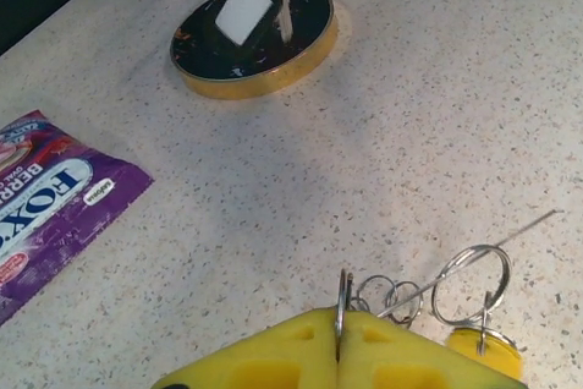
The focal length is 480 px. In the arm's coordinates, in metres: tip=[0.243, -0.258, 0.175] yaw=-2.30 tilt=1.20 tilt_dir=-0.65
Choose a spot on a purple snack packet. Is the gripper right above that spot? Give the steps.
Purple snack packet: pixel (29, 197)
Spot straight below the gripper: below the image
Offset right in the image ≈ -0.251 m
Offset up in the image ≈ 0.165 m
Image right, in the arm's axes = (cos(yaw), sin(yaw)) = (cos(-2.30), sin(-2.30)) = (-0.666, -0.746)
Image up, in the arm's axes = (-sin(yaw), cos(yaw)) = (0.746, -0.666)
Move = offset right × image right + offset up × image up = -0.251 × (-0.666, -0.746) + 0.165 × (0.746, -0.666) = (0.290, 0.077) m
Target = tip + move = (0.243, -0.258) + (0.290, 0.077) = (0.533, -0.181) m
Length of the move = √(0.290² + 0.077²) = 0.300 m
Lined up (within 0.02 m)? 0.300 ≥ 0.02, so no
